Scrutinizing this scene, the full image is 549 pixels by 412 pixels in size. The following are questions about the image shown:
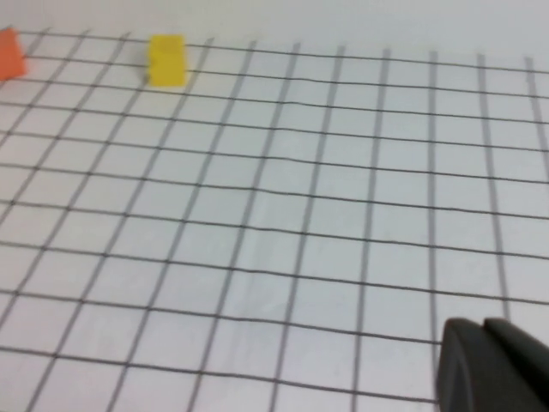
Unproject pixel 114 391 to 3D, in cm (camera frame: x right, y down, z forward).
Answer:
(-9.1, 10.7, 31.1)

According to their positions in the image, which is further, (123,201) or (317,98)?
(317,98)

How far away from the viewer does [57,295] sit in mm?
354

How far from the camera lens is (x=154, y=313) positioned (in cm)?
34.3

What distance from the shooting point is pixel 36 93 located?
490mm

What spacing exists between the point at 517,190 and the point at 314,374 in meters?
0.23

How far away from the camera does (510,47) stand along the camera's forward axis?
1.651ft

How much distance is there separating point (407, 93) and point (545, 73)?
13.6cm

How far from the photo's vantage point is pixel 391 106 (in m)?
0.47

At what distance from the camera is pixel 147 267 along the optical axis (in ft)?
1.20

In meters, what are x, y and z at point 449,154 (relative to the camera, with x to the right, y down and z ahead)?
(0.152, -0.048, 0.435)

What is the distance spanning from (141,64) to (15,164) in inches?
6.20

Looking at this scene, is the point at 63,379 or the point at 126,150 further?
the point at 126,150

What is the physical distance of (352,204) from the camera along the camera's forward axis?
0.40 meters

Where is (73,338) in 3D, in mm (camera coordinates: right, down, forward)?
(-124, 81, 334)

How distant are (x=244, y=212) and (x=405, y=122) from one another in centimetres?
17.2

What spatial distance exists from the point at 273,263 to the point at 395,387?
0.373 feet

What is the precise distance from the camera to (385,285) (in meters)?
0.36

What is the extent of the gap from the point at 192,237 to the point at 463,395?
0.999 feet

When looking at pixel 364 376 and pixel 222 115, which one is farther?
pixel 222 115

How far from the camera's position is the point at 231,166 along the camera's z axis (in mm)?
429

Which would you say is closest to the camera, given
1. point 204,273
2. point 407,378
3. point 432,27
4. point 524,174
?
point 407,378

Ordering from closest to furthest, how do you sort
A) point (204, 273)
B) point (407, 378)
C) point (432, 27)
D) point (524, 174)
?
point (407, 378) → point (204, 273) → point (524, 174) → point (432, 27)
